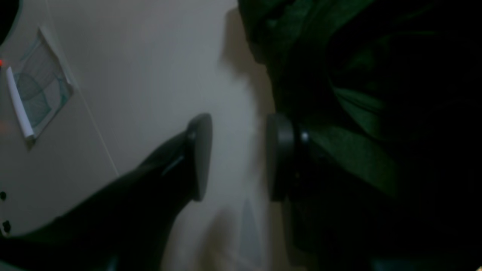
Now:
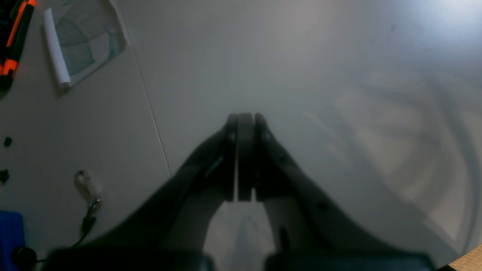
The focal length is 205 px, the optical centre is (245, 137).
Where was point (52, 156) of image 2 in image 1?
[35, 204]
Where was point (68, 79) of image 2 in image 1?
[32, 132]
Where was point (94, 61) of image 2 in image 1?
[50, 109]
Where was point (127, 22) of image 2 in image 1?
[71, 65]
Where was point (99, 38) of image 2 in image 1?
[51, 86]
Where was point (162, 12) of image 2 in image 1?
[98, 48]
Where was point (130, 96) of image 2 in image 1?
[85, 137]
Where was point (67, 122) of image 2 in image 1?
[41, 171]
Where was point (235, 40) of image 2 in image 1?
[165, 62]
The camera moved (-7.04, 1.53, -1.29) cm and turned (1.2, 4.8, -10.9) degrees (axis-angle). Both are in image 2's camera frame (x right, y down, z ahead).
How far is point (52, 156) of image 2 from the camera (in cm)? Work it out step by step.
Match in image 1: (35, 204)
Lens distortion: small
Corrected for the turn = (35, 204) rotated by (-1.2, -4.8, 10.9) degrees = (-16, 169)
Disparity in x = -16 − 52 = -68 px
Pixels from centre = -16 − 245 = -261 px
Depth = (focal length × move right − pixels from centre × move ahead) ÷ disparity = (205 × (-7.04) − (-261) × (-1.29)) ÷ (-68) = (-1443.2 − 336.69) ÷ (-68) = -1779.89 ÷ (-68) = 26.2 cm
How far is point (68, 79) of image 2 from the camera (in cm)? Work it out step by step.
Match in image 1: (32, 132)
Lens distortion: small
Corrected for the turn = (32, 132) rotated by (-1.2, -4.8, 10.9) degrees = (-1, 90)
Disparity in x = -1 − 68 = -69 px
Pixels from centre = -1 − 245 = -246 px
Depth = (focal length × move right − pixels from centre × move ahead) ÷ disparity = (205 × (-7.04) − (-246) × (-1.29)) ÷ (-69) = (-1443.2 − 317.34) ÷ (-69) = -1760.54 ÷ (-69) = 25.5 cm
